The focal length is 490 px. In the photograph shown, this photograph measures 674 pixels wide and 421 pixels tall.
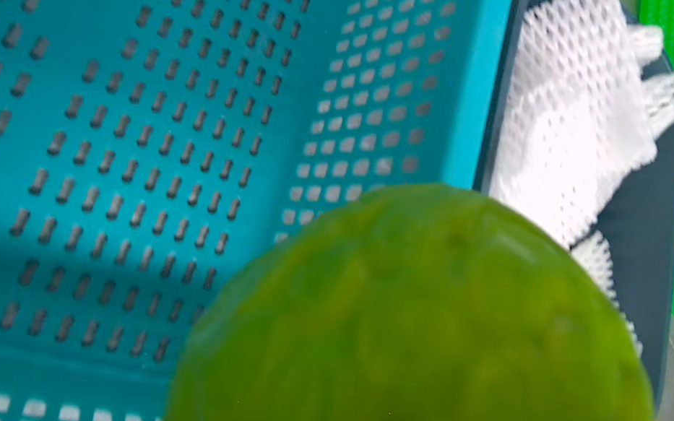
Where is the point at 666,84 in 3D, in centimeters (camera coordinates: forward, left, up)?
(26.4, -20.0, 7.1)

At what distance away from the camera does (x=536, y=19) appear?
25.5 centimetres

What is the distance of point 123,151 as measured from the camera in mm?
214

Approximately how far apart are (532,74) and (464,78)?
9.8cm

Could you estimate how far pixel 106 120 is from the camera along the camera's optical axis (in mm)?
212

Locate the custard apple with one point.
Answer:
(402,394)

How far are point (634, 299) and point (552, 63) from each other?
154 mm

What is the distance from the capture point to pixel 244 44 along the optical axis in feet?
0.774

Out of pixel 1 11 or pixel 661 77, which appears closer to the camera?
pixel 1 11

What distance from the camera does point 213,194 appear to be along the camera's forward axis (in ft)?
0.748

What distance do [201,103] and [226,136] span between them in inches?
0.67

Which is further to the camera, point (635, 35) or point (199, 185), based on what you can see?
point (635, 35)

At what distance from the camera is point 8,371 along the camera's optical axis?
193mm

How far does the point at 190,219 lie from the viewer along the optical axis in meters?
0.224

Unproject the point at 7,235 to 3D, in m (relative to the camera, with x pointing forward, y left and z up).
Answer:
(0.198, 0.119, -0.007)

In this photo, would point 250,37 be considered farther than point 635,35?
No

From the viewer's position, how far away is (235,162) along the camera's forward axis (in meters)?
0.232

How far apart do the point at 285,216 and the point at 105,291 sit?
76mm
